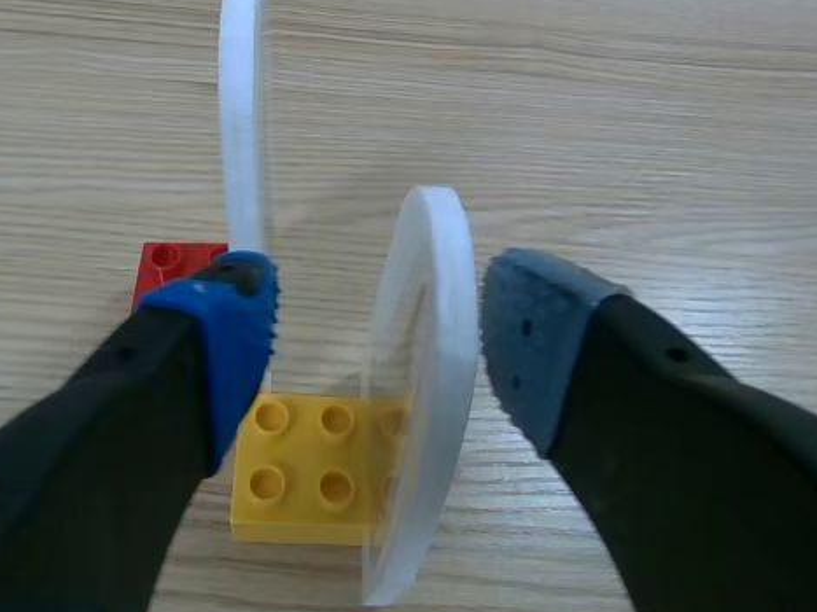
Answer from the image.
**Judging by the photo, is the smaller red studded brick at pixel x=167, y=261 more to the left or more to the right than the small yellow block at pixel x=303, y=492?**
Left.

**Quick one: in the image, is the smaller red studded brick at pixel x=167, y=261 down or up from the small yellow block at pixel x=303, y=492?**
Up.

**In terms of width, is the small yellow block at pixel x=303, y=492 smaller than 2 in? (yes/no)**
Yes.

